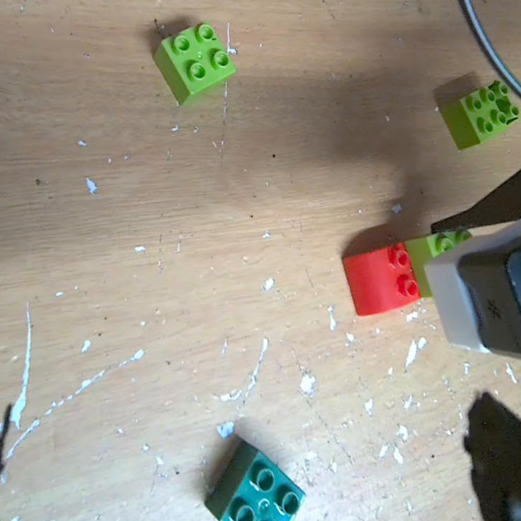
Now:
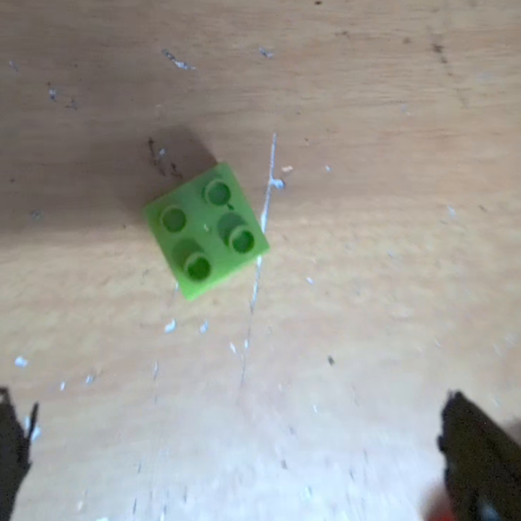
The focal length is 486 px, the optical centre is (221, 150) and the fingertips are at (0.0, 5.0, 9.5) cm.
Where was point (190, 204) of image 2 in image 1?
[191, 38]
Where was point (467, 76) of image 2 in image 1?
[333, 3]
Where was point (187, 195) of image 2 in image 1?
[188, 35]
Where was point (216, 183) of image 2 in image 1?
[203, 28]
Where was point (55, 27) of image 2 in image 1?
out of view
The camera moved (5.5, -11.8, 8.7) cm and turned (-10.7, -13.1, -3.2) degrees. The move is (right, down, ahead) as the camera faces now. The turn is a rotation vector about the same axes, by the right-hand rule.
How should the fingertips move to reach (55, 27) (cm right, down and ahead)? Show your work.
In image 1: out of view, so can't triangulate
Depth by eye ~ 17.2 cm
Right of the camera ~ -5.9 cm
Down from the camera ~ -4.1 cm
From the fingertips = (right, down, depth) - fingertips = (-5.9, -4.1, 17.2) - (0.0, 5.0, 9.5) = (-5.9, -9.1, 7.7) cm
Between the fingers? no
